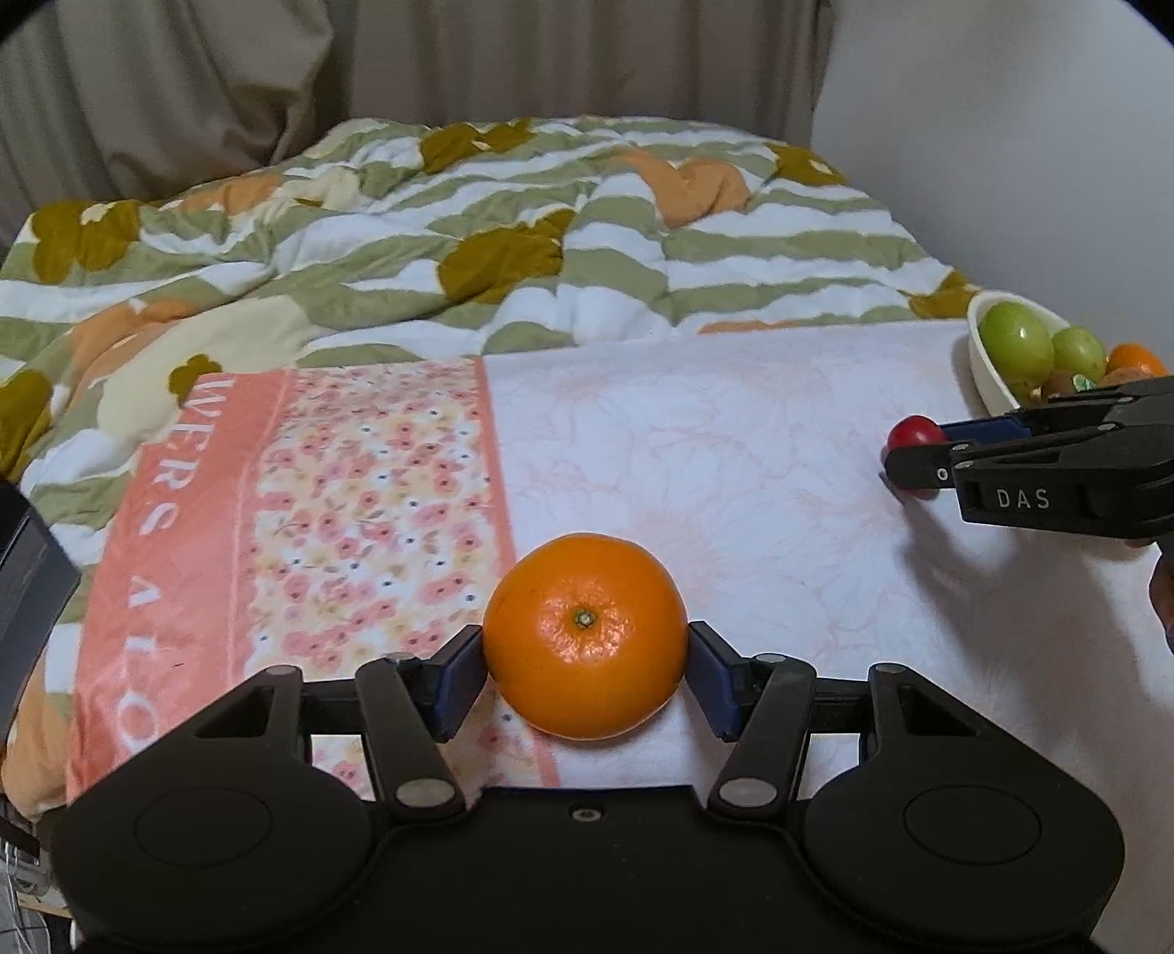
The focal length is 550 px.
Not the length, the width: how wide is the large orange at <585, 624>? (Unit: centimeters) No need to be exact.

5

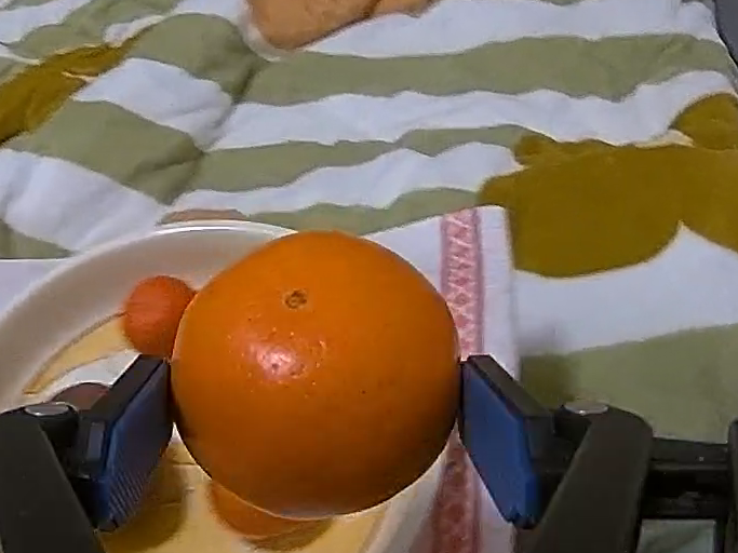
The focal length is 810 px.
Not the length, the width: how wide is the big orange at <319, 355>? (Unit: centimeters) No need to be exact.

5

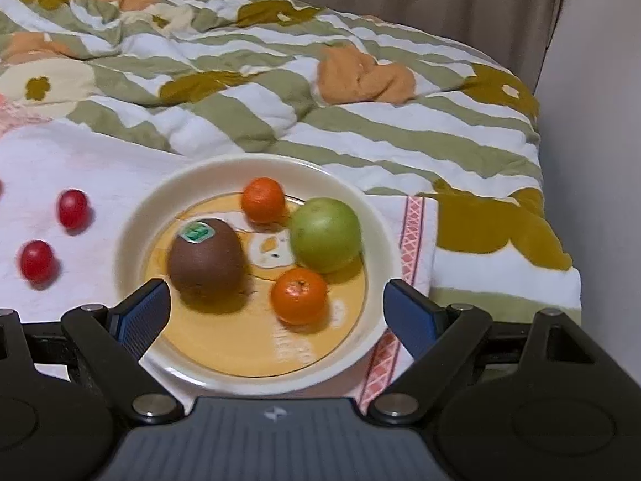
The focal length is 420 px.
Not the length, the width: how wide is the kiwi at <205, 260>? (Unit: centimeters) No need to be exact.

5

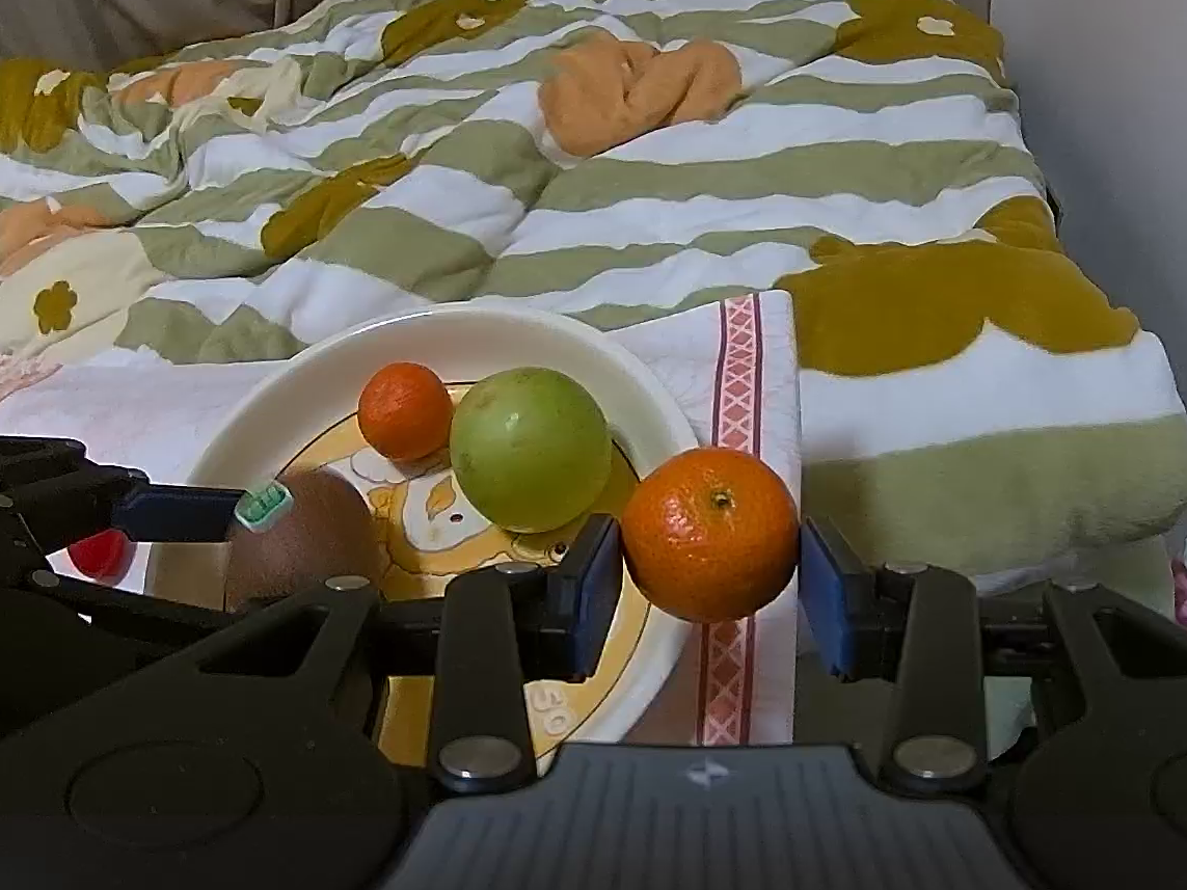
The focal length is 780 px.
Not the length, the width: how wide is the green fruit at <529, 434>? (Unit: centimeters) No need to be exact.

5

